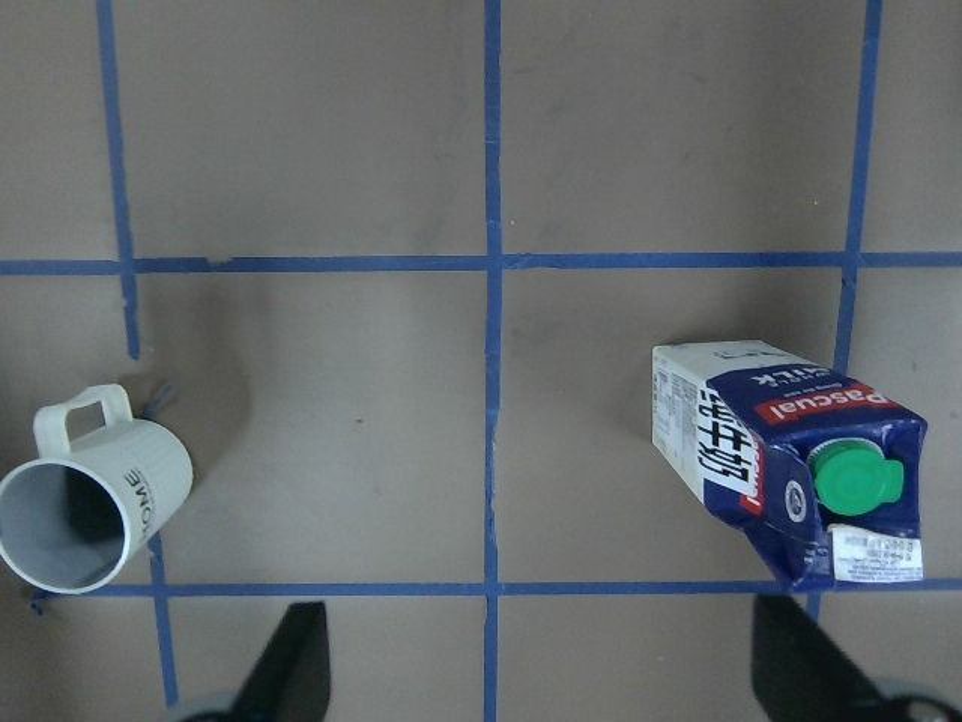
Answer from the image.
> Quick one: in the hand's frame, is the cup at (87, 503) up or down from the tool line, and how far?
Down by 7.3 centimeters.
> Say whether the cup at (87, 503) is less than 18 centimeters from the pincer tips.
No.
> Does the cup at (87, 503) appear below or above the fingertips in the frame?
Above.
